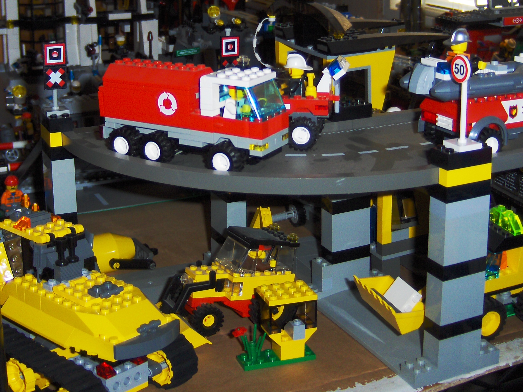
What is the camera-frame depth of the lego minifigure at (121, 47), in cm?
88.5
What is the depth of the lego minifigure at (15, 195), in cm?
67.5
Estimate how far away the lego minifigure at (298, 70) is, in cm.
54.2
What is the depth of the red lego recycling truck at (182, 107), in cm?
49.9
